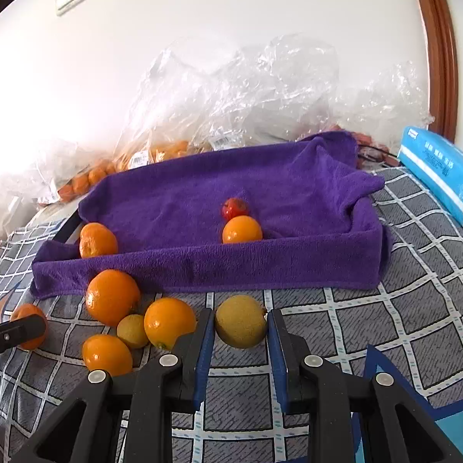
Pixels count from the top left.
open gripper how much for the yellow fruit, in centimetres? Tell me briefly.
That'd be about 2.4 centimeters.
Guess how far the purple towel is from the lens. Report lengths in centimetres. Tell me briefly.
27.0 centimeters from the camera.
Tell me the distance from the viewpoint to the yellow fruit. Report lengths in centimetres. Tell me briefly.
Estimated at 10.8 centimeters.
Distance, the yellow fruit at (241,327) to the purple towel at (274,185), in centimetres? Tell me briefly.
It's about 20.3 centimeters.
